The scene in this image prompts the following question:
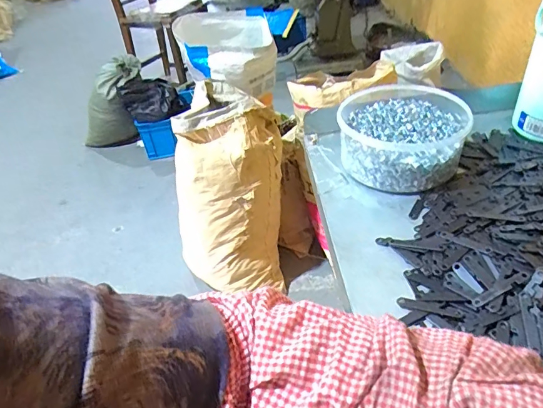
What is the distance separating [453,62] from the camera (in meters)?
2.597

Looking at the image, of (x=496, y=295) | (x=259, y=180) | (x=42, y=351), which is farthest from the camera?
(x=259, y=180)

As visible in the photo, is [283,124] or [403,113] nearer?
[403,113]

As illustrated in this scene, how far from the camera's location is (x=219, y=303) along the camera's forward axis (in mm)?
295

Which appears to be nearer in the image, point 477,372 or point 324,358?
point 477,372

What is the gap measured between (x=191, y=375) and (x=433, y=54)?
86.28 inches

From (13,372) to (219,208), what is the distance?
107.6 centimetres

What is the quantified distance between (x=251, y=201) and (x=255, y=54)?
0.527 meters

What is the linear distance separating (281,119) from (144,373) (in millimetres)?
1419

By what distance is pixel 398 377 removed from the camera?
241 mm

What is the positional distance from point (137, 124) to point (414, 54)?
1.484m

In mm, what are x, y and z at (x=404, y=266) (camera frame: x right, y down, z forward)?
(125, 59, 402)

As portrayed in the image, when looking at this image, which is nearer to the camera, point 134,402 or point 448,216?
point 134,402

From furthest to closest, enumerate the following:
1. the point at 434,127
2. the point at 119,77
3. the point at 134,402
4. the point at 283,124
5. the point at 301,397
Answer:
the point at 119,77
the point at 283,124
the point at 434,127
the point at 301,397
the point at 134,402

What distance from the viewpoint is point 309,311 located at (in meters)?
0.283

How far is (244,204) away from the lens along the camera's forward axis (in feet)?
4.139

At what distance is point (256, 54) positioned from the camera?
146.3cm

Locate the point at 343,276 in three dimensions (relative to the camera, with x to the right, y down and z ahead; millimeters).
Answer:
(67, 68, 403)

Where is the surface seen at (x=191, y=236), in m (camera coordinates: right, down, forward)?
(-0.248, 0.101, 1.323)

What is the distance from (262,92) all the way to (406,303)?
136.9 centimetres

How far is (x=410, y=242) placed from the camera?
42.1cm

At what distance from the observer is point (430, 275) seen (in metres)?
0.388

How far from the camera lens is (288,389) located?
0.835ft
